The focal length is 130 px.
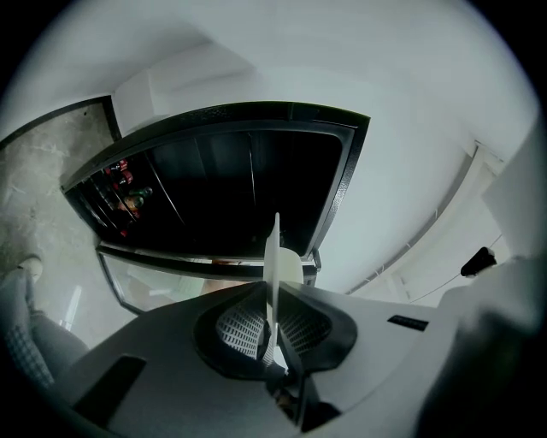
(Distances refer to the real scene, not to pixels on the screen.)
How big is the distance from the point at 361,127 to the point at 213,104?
0.587ft

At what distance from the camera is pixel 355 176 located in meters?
0.630

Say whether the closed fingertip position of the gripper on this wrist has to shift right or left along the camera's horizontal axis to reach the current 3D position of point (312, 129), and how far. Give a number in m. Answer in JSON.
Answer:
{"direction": "right", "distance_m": 0.038}

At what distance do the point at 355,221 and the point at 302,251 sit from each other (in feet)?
2.529

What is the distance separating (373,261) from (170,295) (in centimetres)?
206.8

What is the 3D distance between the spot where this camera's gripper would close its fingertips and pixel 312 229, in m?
0.180

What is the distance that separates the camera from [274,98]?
11.0cm

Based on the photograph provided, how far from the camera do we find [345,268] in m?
1.481

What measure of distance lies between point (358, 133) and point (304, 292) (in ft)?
0.613

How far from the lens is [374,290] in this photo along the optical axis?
6.044 ft

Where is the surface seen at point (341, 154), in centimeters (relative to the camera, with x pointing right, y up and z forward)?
(9.1, 8.7, 15.2)

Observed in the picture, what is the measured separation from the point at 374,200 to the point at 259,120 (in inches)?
36.97

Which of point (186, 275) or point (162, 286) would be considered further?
point (162, 286)

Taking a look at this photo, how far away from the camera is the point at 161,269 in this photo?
1.044 feet

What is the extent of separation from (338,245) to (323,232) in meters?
0.983

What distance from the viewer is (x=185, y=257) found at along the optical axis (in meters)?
0.349

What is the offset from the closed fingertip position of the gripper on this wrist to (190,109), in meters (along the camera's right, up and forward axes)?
(-0.106, 0.181, -0.002)

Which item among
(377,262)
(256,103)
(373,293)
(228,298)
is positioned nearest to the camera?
(228,298)

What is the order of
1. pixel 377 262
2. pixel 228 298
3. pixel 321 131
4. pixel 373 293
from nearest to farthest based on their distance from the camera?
1. pixel 228 298
2. pixel 321 131
3. pixel 377 262
4. pixel 373 293

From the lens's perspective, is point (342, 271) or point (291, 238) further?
point (342, 271)

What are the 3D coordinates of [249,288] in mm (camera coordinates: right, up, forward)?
(-19, -53, 90)

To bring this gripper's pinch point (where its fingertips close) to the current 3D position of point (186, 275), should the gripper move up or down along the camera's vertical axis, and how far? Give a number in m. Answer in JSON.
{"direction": "down", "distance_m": 0.107}

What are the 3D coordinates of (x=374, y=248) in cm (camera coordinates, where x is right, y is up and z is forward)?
(111.7, -32.6, 120.1)

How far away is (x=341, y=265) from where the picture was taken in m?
1.405

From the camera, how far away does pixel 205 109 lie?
0.360ft

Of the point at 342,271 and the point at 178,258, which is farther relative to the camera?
the point at 342,271

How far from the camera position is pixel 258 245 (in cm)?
36.8
